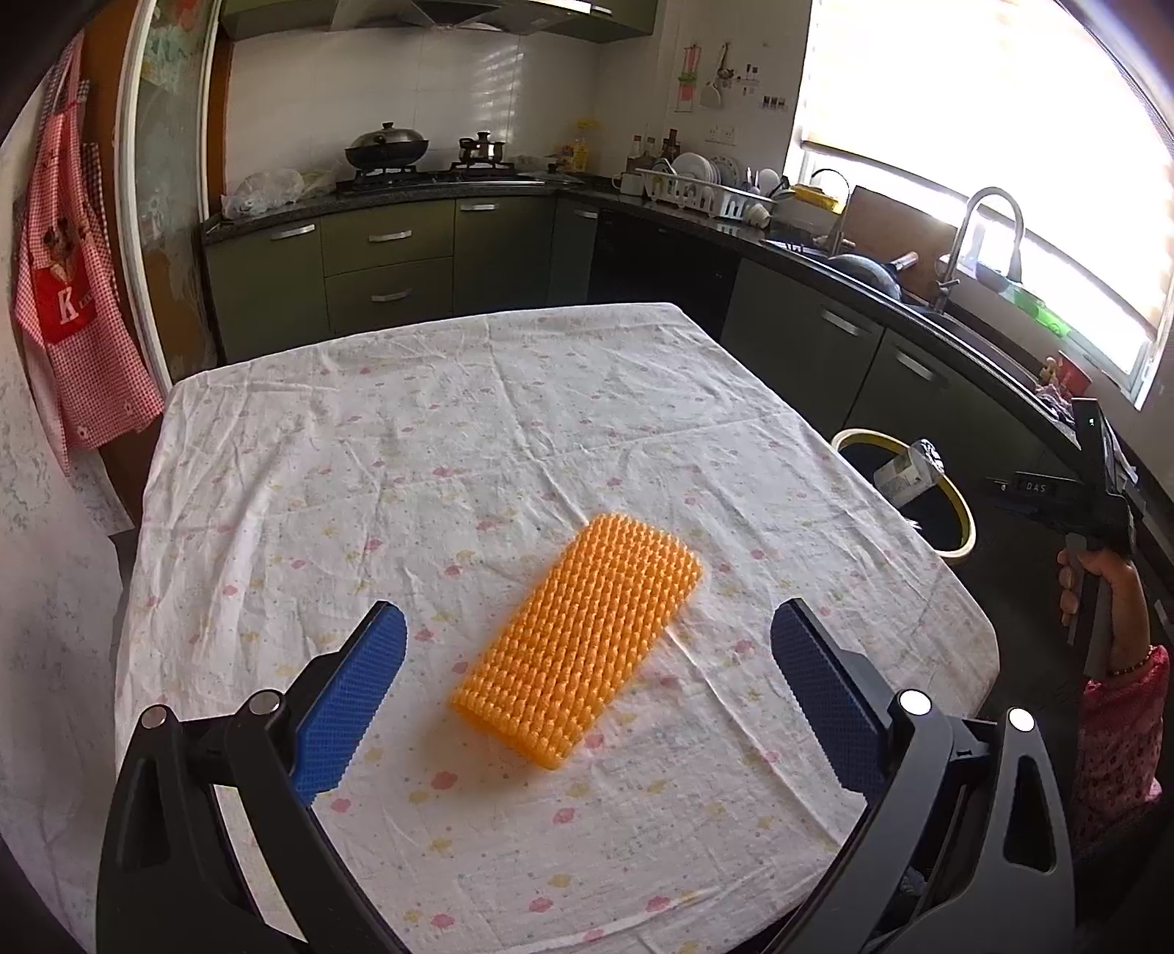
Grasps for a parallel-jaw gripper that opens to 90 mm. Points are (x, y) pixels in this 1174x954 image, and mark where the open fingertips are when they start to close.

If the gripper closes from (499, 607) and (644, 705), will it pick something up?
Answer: Yes

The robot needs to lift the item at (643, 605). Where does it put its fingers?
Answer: [[518, 591], [656, 681]]

